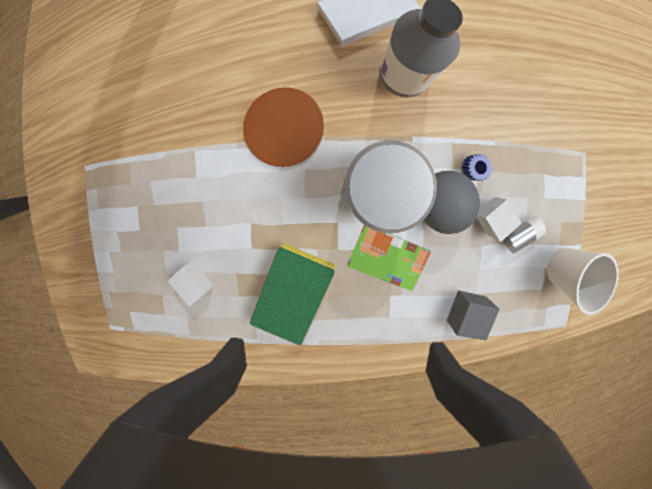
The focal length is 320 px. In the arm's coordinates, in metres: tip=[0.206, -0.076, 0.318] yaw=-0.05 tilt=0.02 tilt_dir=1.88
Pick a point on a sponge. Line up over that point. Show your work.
Sponge: pixel (292, 293)
Spot straight below the gripper: (341, 230)
Error right in the image ≈ -0.053 m
Error up in the image ≈ -0.067 m
Image right, in the arm's axes = (cos(yaw), sin(yaw)) = (cos(-0.05), sin(-0.05)) = (0.999, -0.050)
Image up, in the arm's axes = (-sin(yaw), cos(yaw)) = (0.050, 0.999)
Move = error right * image right + error up * image up = -0.053 * (0.999, -0.050) + (-0.067) * (0.050, 0.999) = (-0.056, -0.064) m
Target = tip + move = (0.206, -0.076) + (-0.056, -0.064) = (0.150, -0.140) m
Length of the move = sqrt((-0.056)^2 + (-0.064)^2) = 0.085 m
Lined up before the move (within 0.02 m)? 0.085 >= 0.02, so no
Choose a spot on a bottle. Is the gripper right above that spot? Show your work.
Bottle: pixel (420, 47)
Spot straight below the gripper: (341, 230)
Error right in the image ≈ 0.059 m
Error up in the image ≈ 0.165 m
Image right, in the arm's axes = (cos(yaw), sin(yaw)) = (cos(-0.05), sin(-0.05)) = (0.999, -0.050)
Image up, in the arm's axes = (-sin(yaw), cos(yaw)) = (0.050, 0.999)
Move = error right * image right + error up * image up = 0.059 * (0.999, -0.050) + 0.165 * (0.050, 0.999) = (0.067, 0.162) m
Target = tip + move = (0.206, -0.076) + (0.067, 0.162) = (0.273, 0.086) m
Length of the move = sqrt(0.067^2 + 0.162^2) = 0.175 m
Lined up (within 0.02 m)? 0.175 >= 0.02, so no
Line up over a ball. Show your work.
Ball: pixel (453, 203)
Spot straight below the gripper: (341, 230)
Error right in the image ≈ 0.105 m
Error up in the image ≈ 0.040 m
Image right, in the arm's axes = (cos(yaw), sin(yaw)) = (cos(-0.05), sin(-0.05)) = (0.999, -0.050)
Image up, in the arm's axes = (-sin(yaw), cos(yaw)) = (0.050, 0.999)
Move = error right * image right + error up * image up = 0.105 * (0.999, -0.050) + 0.040 * (0.050, 0.999) = (0.107, 0.035) m
Target = tip + move = (0.206, -0.076) + (0.107, 0.035) = (0.313, -0.041) m
Length of the move = sqrt(0.107^2 + 0.035^2) = 0.113 m
Lined up before the move (within 0.02 m)? 0.113 >= 0.02, so no
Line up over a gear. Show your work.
Gear: pixel (483, 167)
Spot straight below the gripper: (341, 230)
Error right in the image ≈ 0.159 m
Error up in the image ≈ 0.079 m
Image right, in the arm's axes = (cos(yaw), sin(yaw)) = (cos(-0.05), sin(-0.05)) = (0.999, -0.050)
Image up, in the arm's axes = (-sin(yaw), cos(yaw)) = (0.050, 0.999)
Move = error right * image right + error up * image up = 0.159 * (0.999, -0.050) + 0.079 * (0.050, 0.999) = (0.163, 0.071) m
Target = tip + move = (0.206, -0.076) + (0.163, 0.071) = (0.369, -0.005) m
Length of the move = sqrt(0.163^2 + 0.071^2) = 0.178 m
Lined up before the move (within 0.02 m)? 0.178 >= 0.02, so no
